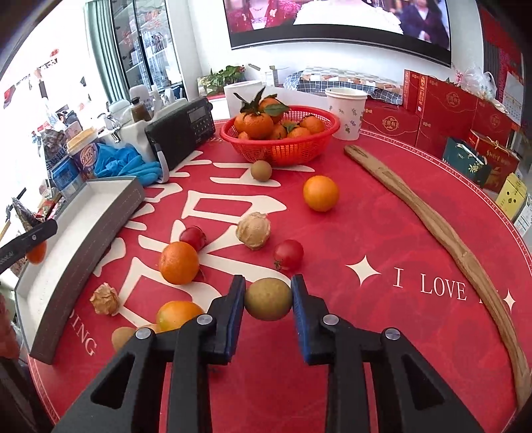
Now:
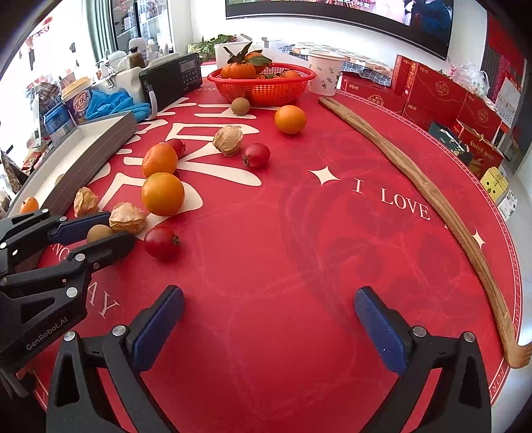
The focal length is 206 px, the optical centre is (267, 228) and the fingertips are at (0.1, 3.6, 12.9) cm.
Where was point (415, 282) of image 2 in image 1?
[449, 381]
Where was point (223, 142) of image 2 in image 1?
[249, 237]
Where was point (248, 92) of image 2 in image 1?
[268, 152]
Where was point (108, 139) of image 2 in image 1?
[117, 209]
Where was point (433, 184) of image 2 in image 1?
[471, 251]
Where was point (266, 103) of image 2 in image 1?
[289, 163]
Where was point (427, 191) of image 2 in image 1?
[465, 265]
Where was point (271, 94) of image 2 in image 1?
[294, 153]
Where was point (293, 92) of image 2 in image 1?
[317, 146]
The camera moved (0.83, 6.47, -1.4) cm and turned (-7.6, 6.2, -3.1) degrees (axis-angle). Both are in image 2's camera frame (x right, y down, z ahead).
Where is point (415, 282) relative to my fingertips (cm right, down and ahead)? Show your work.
In image 1: (449, 381)
Lens distortion: too large to triangulate
Depth by eye ≈ 11.6 cm
Right of the camera ≈ 10.6 cm
Down from the camera ≈ 3.9 cm
From the fingertips = (right, down, depth) - fingertips = (10.6, 3.9, 11.6) - (0.1, 3.6, 12.9) = (10.5, 0.3, -1.3) cm
Is that point where the fingertips would close? no
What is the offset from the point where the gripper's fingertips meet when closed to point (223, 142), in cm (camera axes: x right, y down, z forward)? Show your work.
In image 1: (249, 237)
Lens distortion: too large to triangulate
Depth by eye ≈ 17.6 cm
Right of the camera ≈ -4.1 cm
Down from the camera ≈ -8.0 cm
From the fingertips = (right, down, depth) - fingertips = (-4.1, -8.0, 17.6) - (0.1, 3.6, 12.9) = (-4.2, -11.6, 4.7) cm
Is that point where the fingertips would close? no
